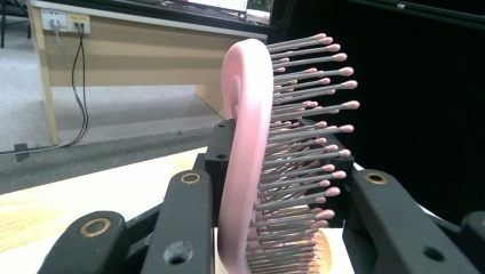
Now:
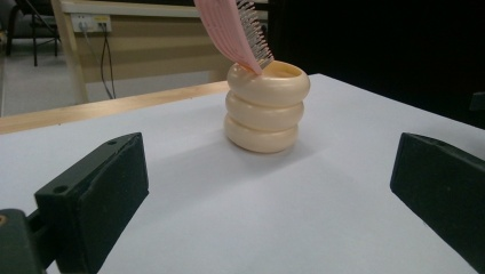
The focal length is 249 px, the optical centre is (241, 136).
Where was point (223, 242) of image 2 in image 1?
out of view
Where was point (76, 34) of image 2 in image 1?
[45, 32]
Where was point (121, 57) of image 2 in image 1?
[98, 63]
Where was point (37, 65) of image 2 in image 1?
[3, 47]
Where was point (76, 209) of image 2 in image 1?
on the gripper
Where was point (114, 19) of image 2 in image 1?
[95, 21]
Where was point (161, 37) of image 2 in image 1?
[147, 45]
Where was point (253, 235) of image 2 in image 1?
out of view
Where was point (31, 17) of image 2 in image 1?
out of view
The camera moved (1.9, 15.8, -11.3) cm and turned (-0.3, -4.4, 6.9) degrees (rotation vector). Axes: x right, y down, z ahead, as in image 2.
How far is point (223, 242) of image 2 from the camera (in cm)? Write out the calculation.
In image 1: out of view, so can't triangulate
Depth by eye ≈ 20.2 cm
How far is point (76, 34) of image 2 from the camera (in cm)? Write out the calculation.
In image 1: (45, 32)
Lens distortion: small
Without the rotation = (45, 32) rotated by (0.3, 4.4, -6.9) degrees = (64, 58)
Parallax in y = 58 - 34 = 24 px
Pixels from centre = 58 - 136 = -78 px
Depth = (focal length · move down - pixels from centre · move ahead) / parallax = (249 · 15.8 - (-78) · (-11.3)) / 24 = (3934.2 - 881.4) / 24 = 3052.8 / 24 = 127.2 cm
